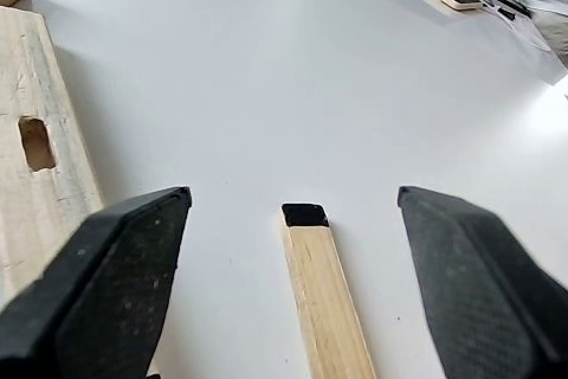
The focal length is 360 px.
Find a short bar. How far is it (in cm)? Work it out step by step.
Location: (333, 334)
Edges: (301, 331), (357, 317)
Span in the image = √((357 - 301)² + (331 - 317)²) = 58 px
True span ≈ 2.3 cm
Distance = focal length × true span / span in the image = 360 × 2.3 / 58 = 14.3 cm
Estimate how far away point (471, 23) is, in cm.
60.3
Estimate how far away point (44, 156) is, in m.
0.140
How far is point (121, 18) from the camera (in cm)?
23.7
